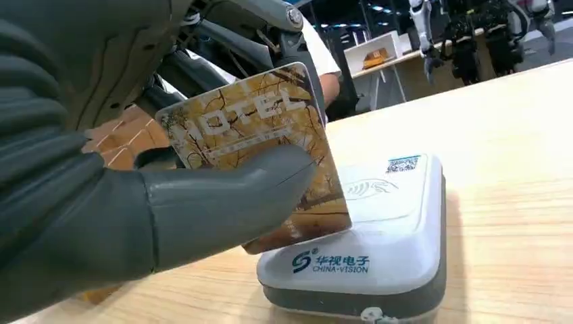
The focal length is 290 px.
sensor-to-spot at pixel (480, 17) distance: 1.64 m
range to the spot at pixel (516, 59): 1.66 m
